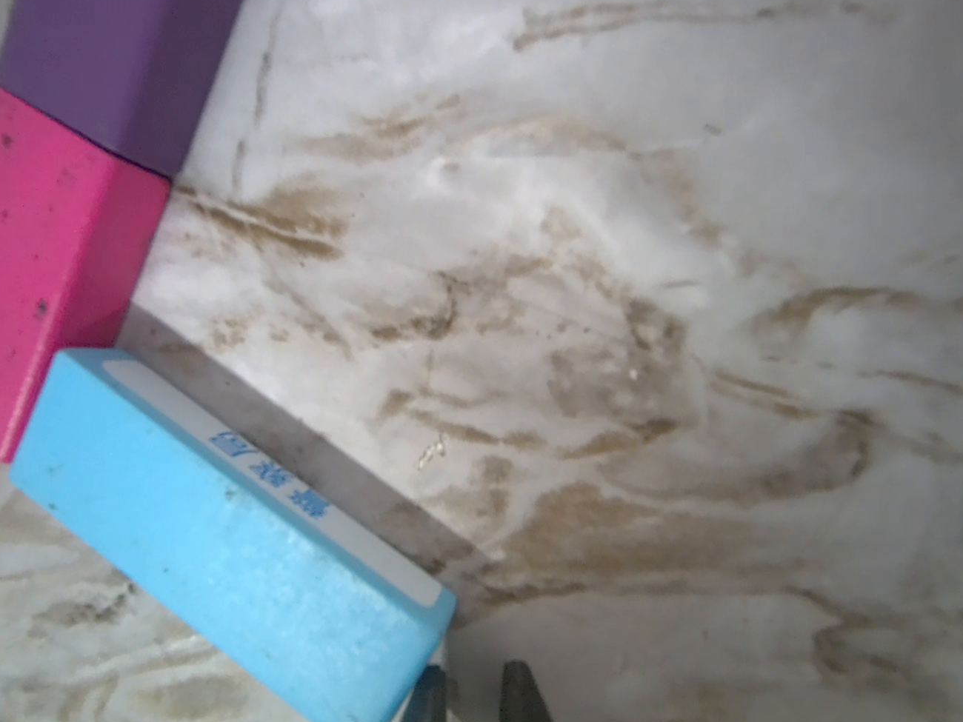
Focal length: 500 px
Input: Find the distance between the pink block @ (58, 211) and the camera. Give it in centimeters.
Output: 9.0 centimeters.
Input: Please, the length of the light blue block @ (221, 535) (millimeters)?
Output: Around 86 millimeters long.
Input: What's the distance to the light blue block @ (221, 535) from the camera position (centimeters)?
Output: About 8.9 centimeters.
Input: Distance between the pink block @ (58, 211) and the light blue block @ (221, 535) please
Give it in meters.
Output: It comes to 0.062 meters.
